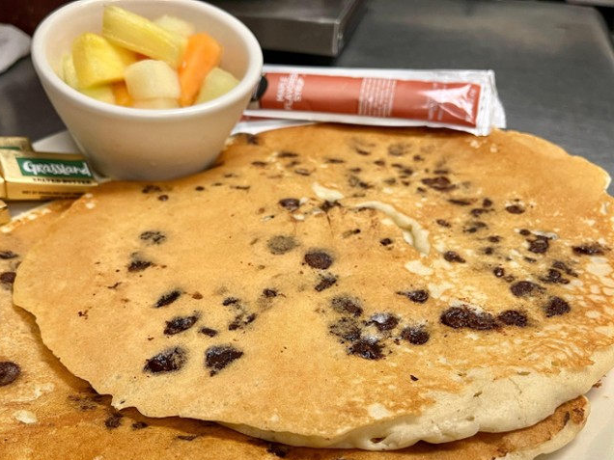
For the honeydew melon piece seen at (x=152, y=80), the width is 2.2 cm.
The longest side of the mixed fruit is approximately 7.0 cm.
Of the pineapple chunk seen at (x=142, y=35) and the plastic syrup packet seen at (x=380, y=97), the object with the longer maximum extent is the plastic syrup packet.
Relative to the camera, the plastic syrup packet seen at (x=380, y=97) sits at a depth of 43.8 cm.
